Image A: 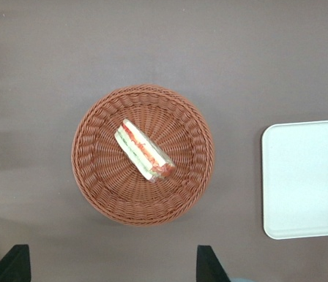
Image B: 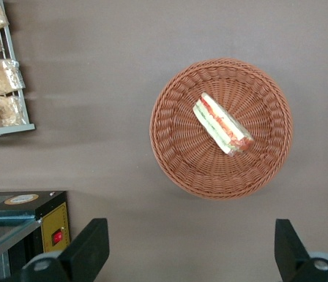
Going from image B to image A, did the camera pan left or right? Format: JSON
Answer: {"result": "right"}
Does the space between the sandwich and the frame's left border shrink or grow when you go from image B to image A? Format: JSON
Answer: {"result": "shrink"}
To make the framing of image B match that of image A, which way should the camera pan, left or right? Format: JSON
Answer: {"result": "right"}
